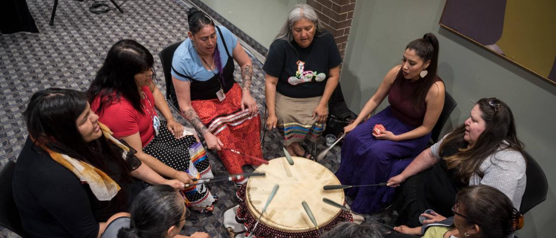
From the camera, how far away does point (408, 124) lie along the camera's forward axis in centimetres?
272

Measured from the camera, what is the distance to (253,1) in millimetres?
4535

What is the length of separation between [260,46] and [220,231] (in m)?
2.65

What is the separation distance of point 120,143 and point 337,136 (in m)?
1.92

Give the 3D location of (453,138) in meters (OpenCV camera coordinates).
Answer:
(1.07, 0.12, 2.28)

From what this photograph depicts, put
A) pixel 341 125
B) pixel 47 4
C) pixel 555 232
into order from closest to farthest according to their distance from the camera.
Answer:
pixel 555 232 < pixel 341 125 < pixel 47 4

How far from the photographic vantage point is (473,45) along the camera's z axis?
2.58m

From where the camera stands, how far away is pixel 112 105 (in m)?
2.12

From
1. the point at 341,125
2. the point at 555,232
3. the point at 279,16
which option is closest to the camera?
the point at 555,232

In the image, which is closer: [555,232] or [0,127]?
[555,232]

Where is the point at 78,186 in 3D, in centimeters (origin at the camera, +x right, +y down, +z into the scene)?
(-93, 31, 173)

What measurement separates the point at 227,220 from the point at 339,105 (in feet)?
4.43

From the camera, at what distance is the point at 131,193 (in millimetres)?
2191

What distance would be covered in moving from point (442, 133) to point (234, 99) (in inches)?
67.3

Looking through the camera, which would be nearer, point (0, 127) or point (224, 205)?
point (224, 205)

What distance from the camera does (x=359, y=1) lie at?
3.20m

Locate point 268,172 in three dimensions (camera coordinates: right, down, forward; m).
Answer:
(-0.06, 0.33, 2.30)

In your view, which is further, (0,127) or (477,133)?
(0,127)

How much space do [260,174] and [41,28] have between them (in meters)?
4.37

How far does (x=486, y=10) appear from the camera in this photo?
7.94 feet

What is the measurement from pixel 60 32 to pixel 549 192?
5.52 meters

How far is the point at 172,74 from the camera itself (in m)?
2.66

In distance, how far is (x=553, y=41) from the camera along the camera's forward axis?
218 centimetres
